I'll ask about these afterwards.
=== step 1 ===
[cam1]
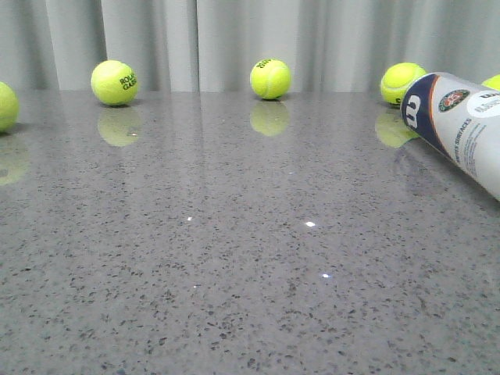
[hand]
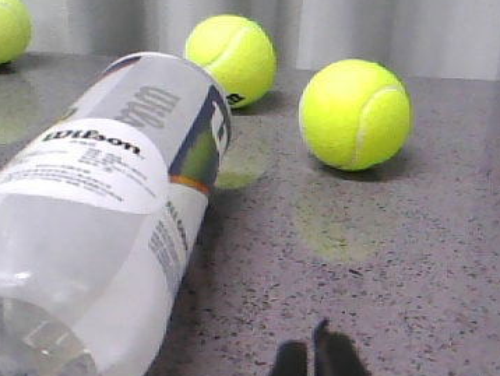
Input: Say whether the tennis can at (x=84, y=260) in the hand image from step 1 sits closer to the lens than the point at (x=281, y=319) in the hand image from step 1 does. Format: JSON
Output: {"result": true}
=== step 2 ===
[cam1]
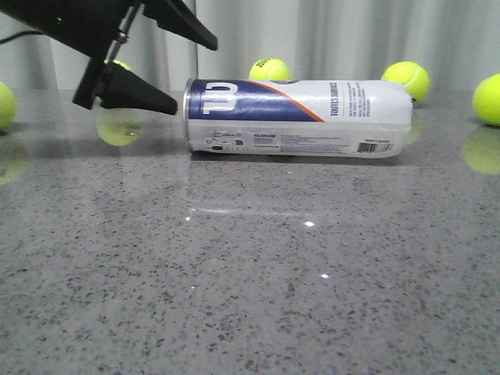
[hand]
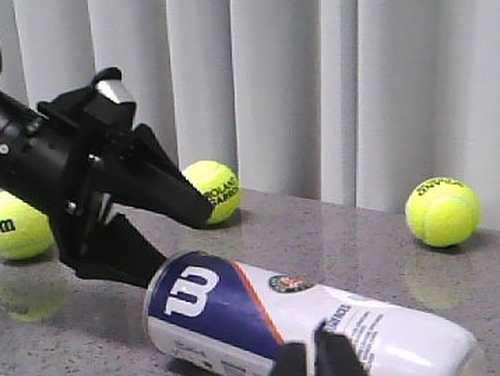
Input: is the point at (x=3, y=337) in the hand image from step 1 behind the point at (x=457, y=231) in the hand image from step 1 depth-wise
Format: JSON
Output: {"result": false}
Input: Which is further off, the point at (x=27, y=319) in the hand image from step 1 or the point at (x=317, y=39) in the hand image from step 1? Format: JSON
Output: {"result": "point at (x=317, y=39) in the hand image from step 1"}
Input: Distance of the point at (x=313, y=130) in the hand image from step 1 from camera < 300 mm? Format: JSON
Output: {"result": false}
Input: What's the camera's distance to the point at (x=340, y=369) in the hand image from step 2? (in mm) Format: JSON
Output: {"result_mm": 99}
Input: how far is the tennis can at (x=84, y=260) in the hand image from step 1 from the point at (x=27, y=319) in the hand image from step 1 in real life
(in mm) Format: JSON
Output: {"result_mm": 22}
